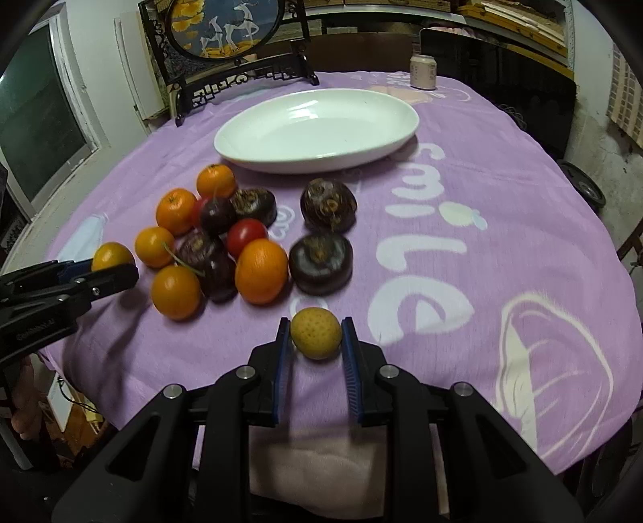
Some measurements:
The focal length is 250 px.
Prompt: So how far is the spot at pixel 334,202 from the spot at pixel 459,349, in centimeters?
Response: 12.3 cm

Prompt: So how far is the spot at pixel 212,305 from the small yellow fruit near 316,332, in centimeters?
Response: 8.8 cm

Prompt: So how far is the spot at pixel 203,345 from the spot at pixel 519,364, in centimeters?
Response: 19.0 cm

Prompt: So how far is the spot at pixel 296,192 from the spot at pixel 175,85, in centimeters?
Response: 60.6 cm

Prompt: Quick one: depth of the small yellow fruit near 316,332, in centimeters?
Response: 10.6 cm

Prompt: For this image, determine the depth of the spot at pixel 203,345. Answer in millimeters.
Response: 137 mm

